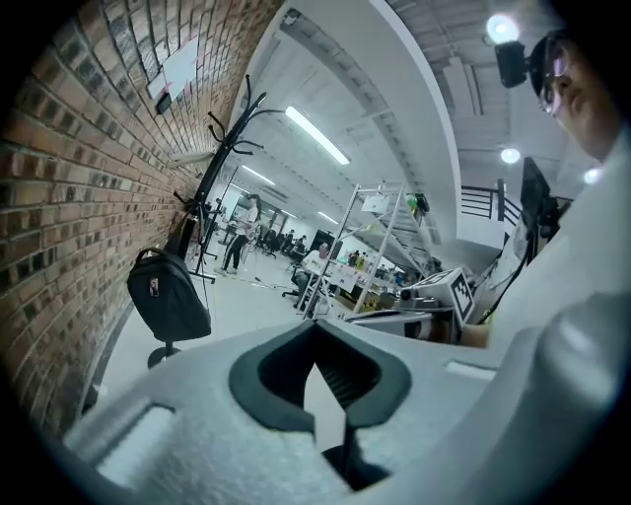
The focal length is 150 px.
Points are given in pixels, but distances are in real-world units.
Operator: What is the direct line distance between the point at [422, 152] and the point at [295, 169]?
Robot: The point at [295, 169] lies at a distance from the point at [422, 152] of about 3.19 m.
Operator: whats closer to the camera the point at [230, 320] or the point at [422, 152]
Robot: Depth-wise, of the point at [230, 320] and the point at [422, 152], the nearer is the point at [230, 320].
Operator: Distance of the point at [256, 303] from camera < 3 m?
Robot: Yep.
